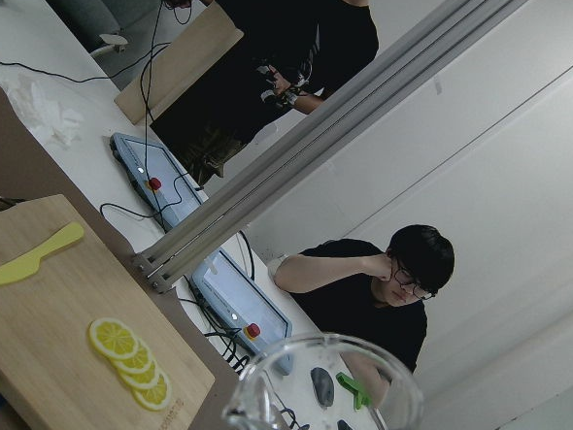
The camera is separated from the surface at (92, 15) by 2.12m.
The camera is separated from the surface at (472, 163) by 2.41m.
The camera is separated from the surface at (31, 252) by 0.49m.
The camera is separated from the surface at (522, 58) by 2.27m.
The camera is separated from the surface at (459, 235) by 2.51m.
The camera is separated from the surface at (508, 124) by 2.34m.
